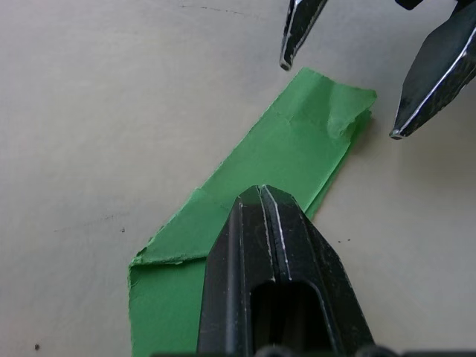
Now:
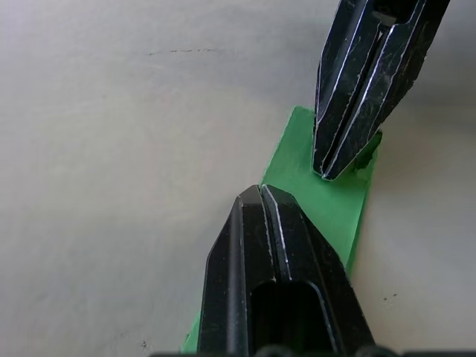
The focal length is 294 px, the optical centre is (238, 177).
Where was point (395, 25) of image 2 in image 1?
moved
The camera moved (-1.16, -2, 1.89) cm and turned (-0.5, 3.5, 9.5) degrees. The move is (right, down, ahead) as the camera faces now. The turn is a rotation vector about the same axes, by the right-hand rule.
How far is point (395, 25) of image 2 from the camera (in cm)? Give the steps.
In image 1: it moved, so can't triangulate
Depth ≈ 9.1 cm
